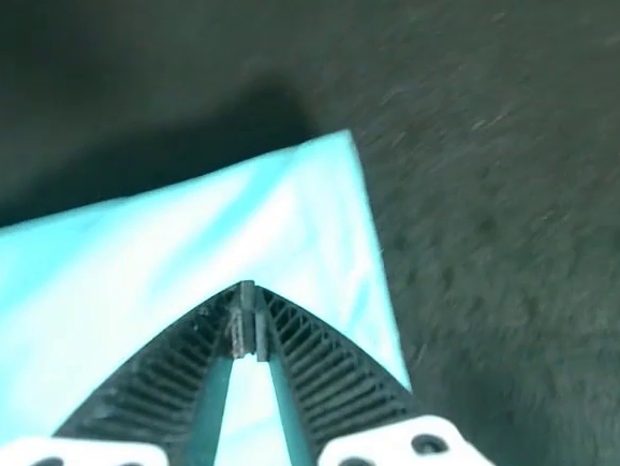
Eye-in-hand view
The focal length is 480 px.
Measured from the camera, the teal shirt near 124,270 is 22.3 centimeters away.
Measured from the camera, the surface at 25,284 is 23.1 centimeters away.
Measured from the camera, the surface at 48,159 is 22.4 centimeters away.
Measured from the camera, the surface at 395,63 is 19.9 centimeters away.
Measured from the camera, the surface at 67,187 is 22.5 centimeters away.
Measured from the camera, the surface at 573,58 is 19.1 centimeters away.
